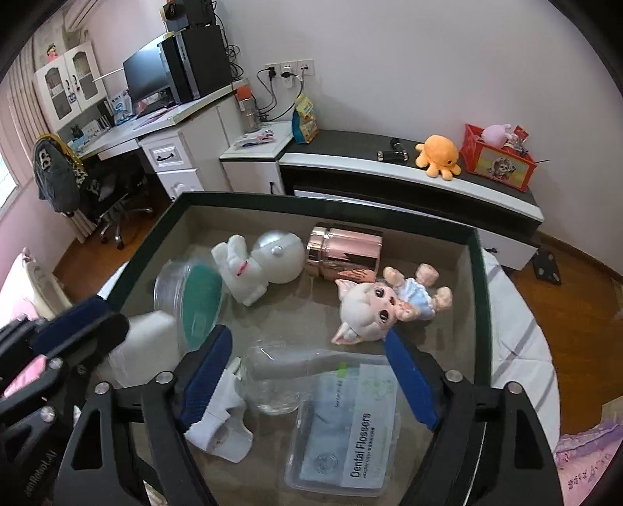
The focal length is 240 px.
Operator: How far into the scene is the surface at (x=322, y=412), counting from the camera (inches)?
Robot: roughly 4.6 inches
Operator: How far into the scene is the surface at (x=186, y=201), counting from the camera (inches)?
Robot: roughly 8.8 inches
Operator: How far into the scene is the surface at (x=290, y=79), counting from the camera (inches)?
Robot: roughly 35.0 inches
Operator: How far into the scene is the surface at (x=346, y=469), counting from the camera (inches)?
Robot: roughly 3.6 inches
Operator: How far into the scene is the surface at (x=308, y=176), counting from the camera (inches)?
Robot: roughly 37.6 inches
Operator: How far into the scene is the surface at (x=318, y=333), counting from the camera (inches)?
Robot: roughly 6.9 inches
